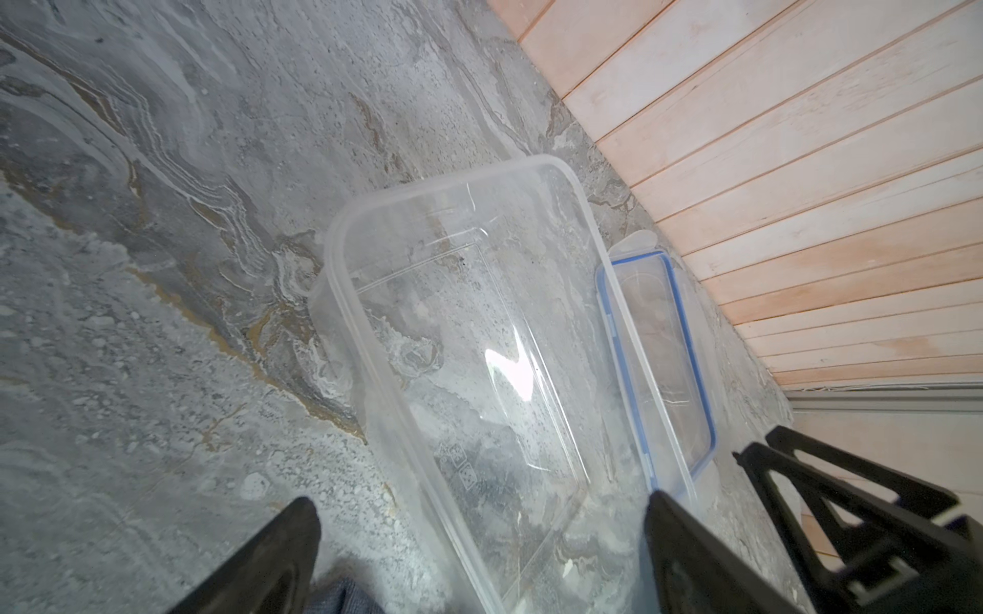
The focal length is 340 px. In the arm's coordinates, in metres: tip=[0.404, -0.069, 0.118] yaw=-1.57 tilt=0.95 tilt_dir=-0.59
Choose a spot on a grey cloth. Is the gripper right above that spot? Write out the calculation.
Grey cloth: pixel (329, 595)
Going straight down, the gripper lands at: (357, 468)
Error right in the image ≈ -0.007 m
Error up in the image ≈ -0.050 m
Image right, in the arm's axes = (cos(yaw), sin(yaw)) = (cos(-1.57), sin(-1.57)) = (0.001, -1.000)
Image up, in the arm's axes = (-sin(yaw), cos(yaw)) = (1.000, 0.001)
Move = error right × image right + error up × image up = -0.007 × (0.001, -1.000) + (-0.050) × (1.000, 0.001) = (-0.050, 0.007) m
New position = tip + move = (0.404, -0.069) + (-0.050, 0.007) = (0.354, -0.062) m
Length of the move = √((-0.050)² + 0.007²) = 0.050 m
Lined up (within 0.02 m)? 0.050 ≥ 0.02, so no
